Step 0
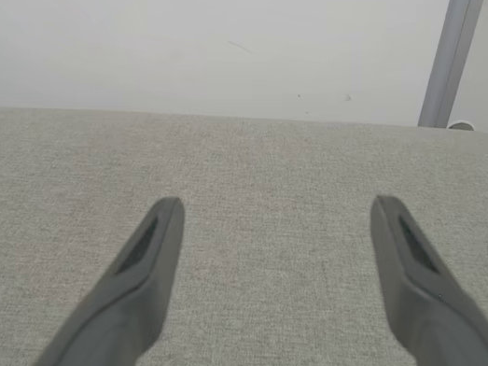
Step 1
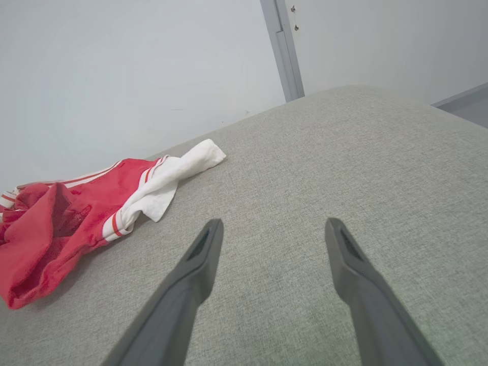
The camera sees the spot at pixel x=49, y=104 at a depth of 524 mm.
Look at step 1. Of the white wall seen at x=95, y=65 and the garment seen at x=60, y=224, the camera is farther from the white wall.
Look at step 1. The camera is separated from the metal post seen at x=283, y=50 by 605 mm.
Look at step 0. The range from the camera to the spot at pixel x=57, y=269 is 265 mm.
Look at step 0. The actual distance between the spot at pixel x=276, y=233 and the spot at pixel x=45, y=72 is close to 415 mm.
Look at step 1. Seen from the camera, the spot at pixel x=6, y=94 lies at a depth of 497 mm.
